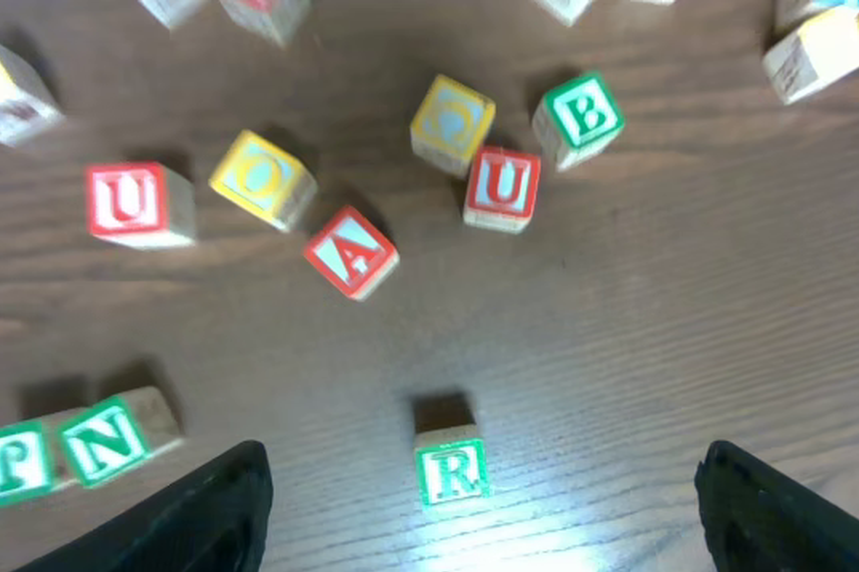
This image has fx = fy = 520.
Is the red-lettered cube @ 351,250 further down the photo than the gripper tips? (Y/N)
N.

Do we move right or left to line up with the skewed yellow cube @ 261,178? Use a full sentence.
Horizontally, the skewed yellow cube @ 261,178 is offset from the gripper to the left.

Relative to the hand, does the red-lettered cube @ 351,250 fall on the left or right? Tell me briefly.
The red-lettered cube @ 351,250 lies to the gripper's left.

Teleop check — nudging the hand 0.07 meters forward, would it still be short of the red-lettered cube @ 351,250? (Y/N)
Y

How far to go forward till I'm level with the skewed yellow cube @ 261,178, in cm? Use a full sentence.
The fingertips would draw even with the skewed yellow cube @ 261,178 after a forward move of 15 centimeters.

